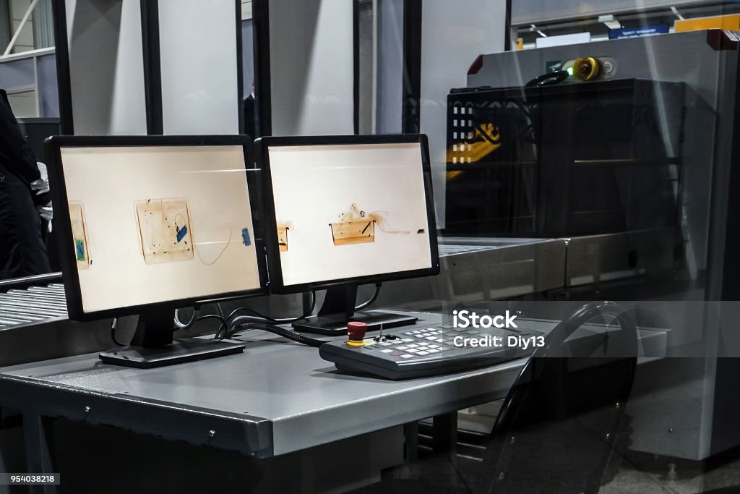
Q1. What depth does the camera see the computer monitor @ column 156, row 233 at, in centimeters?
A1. around 312.4 cm

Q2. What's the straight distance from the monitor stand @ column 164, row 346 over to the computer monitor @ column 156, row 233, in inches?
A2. around 11.8 in

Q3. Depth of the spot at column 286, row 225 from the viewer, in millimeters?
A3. around 3385 mm

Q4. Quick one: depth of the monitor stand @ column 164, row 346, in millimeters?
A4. around 3207 mm

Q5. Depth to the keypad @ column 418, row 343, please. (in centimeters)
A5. around 302.3 cm

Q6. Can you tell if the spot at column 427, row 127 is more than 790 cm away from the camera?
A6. no

